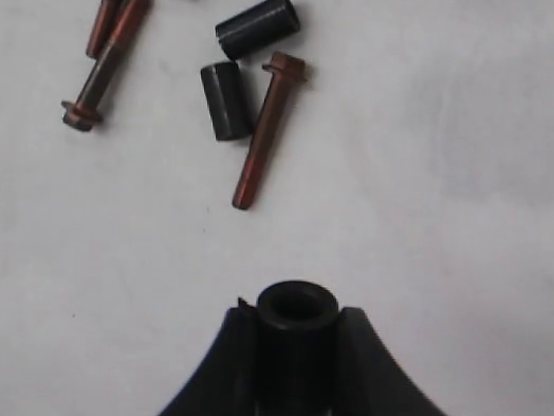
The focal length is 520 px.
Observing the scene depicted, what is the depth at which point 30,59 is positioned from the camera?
0.906 feet

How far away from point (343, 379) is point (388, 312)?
0.482 ft

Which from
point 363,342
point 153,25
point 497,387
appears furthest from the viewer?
point 153,25

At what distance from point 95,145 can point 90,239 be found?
0.049 meters

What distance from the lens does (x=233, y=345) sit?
9.7 centimetres

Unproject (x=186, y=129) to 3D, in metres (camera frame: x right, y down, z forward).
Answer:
(-0.044, -0.038, 0.253)

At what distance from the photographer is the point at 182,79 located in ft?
0.824

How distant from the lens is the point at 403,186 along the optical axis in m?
0.225

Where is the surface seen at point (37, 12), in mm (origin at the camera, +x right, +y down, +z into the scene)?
(-124, -102, 272)

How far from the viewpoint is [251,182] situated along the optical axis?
238 mm

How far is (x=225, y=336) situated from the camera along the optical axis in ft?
0.334

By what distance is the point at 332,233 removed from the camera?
236mm

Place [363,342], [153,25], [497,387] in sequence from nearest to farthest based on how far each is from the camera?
1. [363,342]
2. [497,387]
3. [153,25]

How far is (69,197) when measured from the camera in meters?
0.278

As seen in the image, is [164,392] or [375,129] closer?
[375,129]

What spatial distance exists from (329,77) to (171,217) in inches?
4.06

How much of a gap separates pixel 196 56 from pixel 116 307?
13.4cm

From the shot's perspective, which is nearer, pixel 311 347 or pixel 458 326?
pixel 311 347

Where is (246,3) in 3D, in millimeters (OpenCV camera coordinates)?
(-14, -94, 237)

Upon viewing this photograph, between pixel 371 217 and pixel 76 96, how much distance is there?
16.3 cm

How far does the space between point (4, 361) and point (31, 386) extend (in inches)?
0.85

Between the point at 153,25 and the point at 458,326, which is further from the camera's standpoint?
the point at 153,25

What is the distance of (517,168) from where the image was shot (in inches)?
8.27
